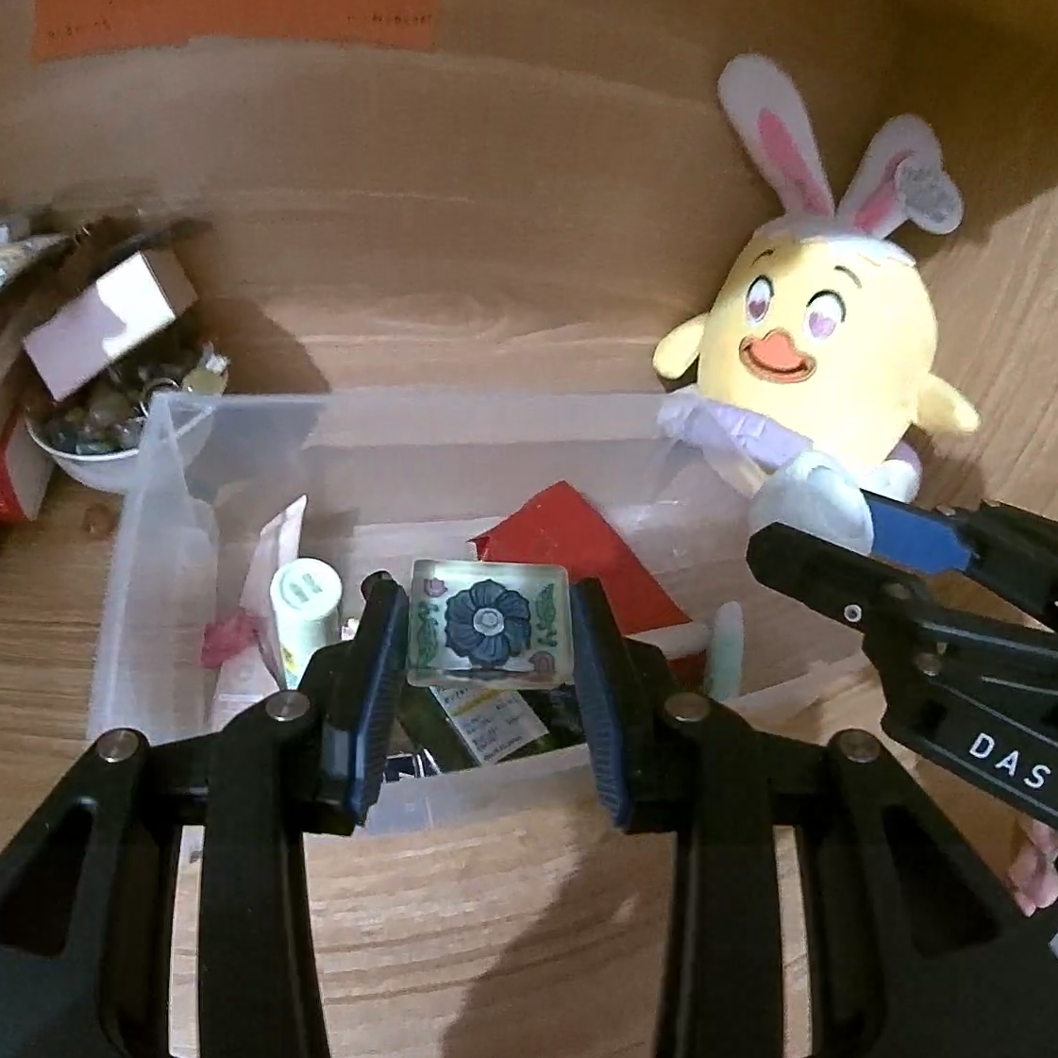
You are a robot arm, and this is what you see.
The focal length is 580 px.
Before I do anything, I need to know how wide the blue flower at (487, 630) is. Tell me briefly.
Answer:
The width across the blue flower at (487, 630) works out to 0.018 m.
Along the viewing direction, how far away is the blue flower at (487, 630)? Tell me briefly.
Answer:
In this image, the depth of the blue flower at (487, 630) is roughly 0.115 m.
